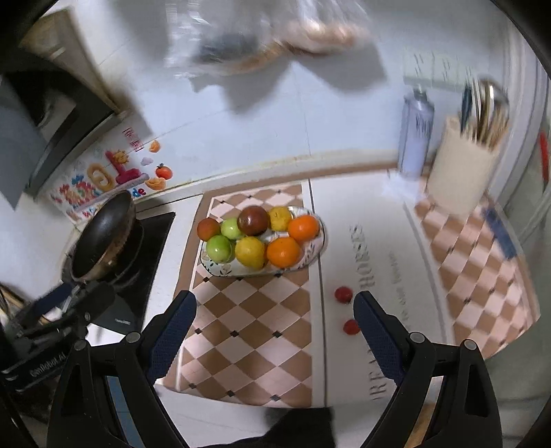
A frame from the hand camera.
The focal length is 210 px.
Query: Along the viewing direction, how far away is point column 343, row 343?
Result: Roughly 31.3 cm from the viewpoint.
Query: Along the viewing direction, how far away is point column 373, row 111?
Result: Roughly 42.1 cm from the viewpoint.
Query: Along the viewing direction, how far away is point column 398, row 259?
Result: Roughly 37.2 cm from the viewpoint.
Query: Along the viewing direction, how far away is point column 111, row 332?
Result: Roughly 42.3 cm from the viewpoint.
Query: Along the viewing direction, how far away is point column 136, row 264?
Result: Roughly 51.7 cm from the viewpoint.
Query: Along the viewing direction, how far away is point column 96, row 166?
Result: Roughly 52.7 cm from the viewpoint.
